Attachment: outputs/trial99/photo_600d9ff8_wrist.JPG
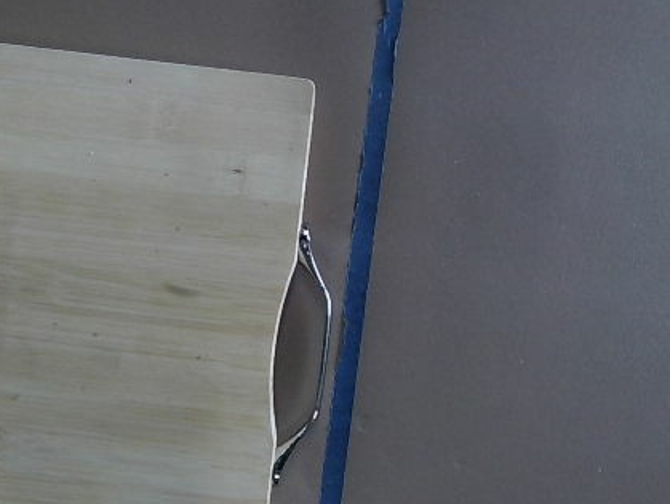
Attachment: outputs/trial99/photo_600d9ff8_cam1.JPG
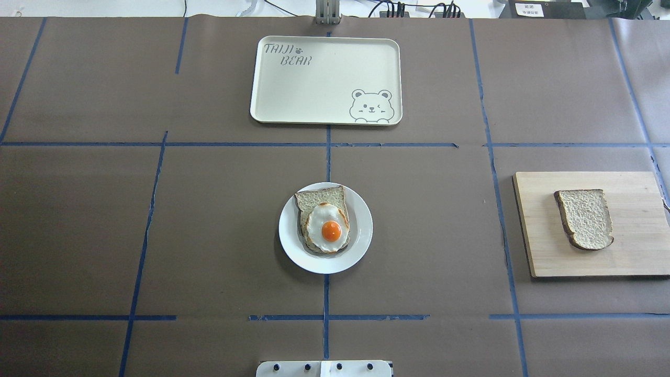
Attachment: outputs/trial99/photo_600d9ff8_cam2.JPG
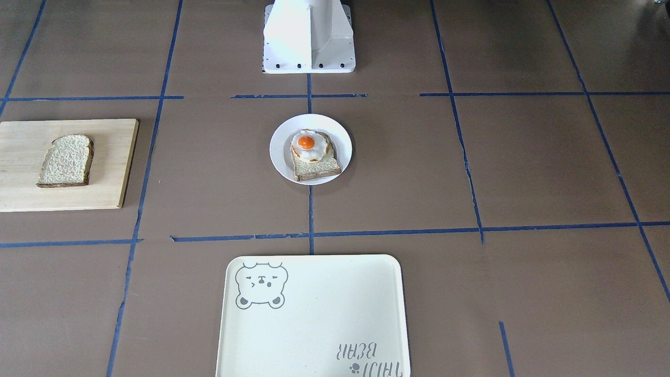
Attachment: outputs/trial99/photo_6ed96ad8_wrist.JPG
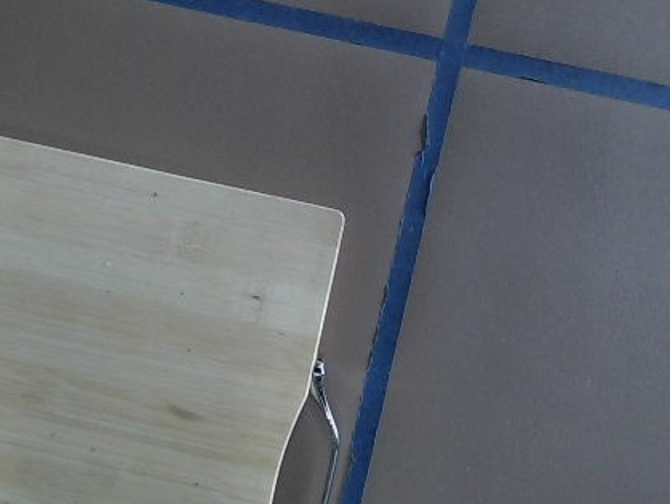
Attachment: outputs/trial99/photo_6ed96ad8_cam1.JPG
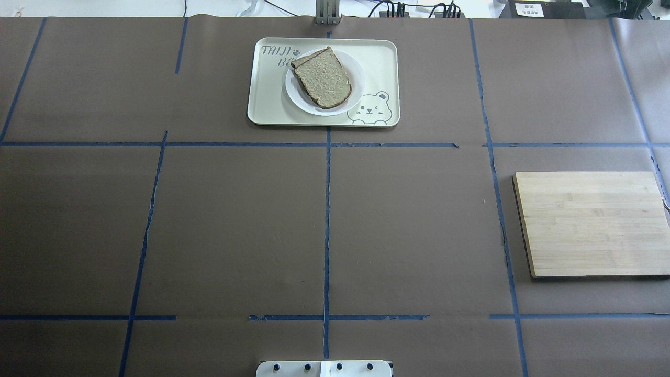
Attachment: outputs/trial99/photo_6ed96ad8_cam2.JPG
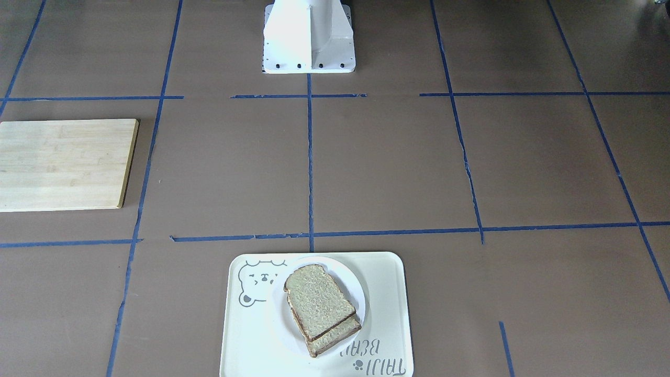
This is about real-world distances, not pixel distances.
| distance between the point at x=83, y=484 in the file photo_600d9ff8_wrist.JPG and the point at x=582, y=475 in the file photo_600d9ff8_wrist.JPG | 23.5 cm |
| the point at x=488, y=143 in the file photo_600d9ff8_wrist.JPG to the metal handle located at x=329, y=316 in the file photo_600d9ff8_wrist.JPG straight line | 11.0 cm |
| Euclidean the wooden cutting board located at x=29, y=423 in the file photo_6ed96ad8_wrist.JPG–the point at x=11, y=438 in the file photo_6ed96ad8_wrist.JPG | 1.1 cm |
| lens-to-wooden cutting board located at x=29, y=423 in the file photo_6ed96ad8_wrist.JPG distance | 31.8 cm |
